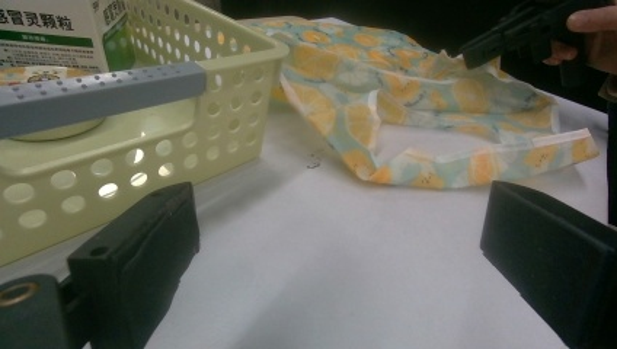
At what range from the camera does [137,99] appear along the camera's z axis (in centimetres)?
12.8

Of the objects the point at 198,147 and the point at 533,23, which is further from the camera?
the point at 533,23

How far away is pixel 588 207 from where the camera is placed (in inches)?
10.39

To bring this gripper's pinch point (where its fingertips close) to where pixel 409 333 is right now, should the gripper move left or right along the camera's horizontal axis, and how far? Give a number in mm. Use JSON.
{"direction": "right", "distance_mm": 39}

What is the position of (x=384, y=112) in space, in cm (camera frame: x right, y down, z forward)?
(7.5, -6.1, 31.0)

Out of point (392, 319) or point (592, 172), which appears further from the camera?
point (592, 172)

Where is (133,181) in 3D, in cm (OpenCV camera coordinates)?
(-9.4, 0.3, 16.8)

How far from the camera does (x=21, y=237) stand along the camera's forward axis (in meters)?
0.137

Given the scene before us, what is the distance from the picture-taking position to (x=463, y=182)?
0.820 ft

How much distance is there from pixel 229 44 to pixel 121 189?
4.82 inches

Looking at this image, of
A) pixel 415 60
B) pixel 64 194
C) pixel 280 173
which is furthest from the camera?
pixel 415 60

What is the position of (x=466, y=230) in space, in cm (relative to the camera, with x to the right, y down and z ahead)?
(10.8, 3.8, 21.5)

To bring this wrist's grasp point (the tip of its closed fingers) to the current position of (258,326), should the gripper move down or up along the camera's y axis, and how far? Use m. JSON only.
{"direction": "down", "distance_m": 0.061}

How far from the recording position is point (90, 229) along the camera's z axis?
0.161 m

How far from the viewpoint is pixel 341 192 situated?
222 mm

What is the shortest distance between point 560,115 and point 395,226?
1.194 feet

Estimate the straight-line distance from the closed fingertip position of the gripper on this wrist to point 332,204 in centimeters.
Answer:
10.0

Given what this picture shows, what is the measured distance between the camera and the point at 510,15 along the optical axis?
0.351 metres

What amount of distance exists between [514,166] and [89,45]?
0.348 meters

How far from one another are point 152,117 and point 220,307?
17.3 cm

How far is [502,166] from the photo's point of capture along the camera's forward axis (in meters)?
0.255

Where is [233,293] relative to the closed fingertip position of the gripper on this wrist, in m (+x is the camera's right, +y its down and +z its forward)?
(-0.046, 0.050, 0.038)

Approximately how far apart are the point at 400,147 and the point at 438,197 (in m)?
0.063

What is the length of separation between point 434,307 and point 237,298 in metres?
0.101

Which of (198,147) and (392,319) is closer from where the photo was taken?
(392,319)

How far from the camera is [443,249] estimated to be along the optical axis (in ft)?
0.650

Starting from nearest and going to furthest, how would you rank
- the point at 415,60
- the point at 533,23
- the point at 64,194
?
the point at 64,194 → the point at 533,23 → the point at 415,60
